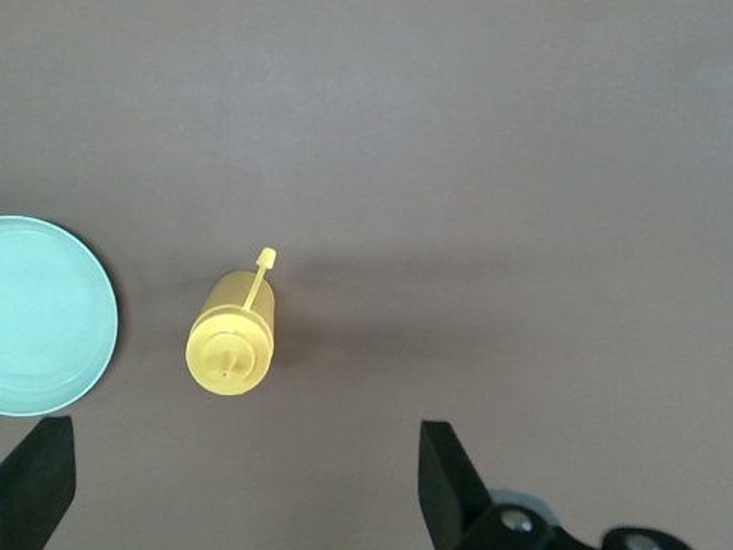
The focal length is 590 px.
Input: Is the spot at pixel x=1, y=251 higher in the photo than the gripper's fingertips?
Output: Yes.
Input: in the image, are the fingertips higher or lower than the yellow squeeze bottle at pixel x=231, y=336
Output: Lower.
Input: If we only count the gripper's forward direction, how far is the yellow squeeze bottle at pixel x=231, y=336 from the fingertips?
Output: 24.6 centimeters.
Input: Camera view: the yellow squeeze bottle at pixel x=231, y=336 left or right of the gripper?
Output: Left.
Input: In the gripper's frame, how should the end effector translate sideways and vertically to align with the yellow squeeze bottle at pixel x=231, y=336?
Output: 2.8 centimeters to the left, 5.0 centimeters down.
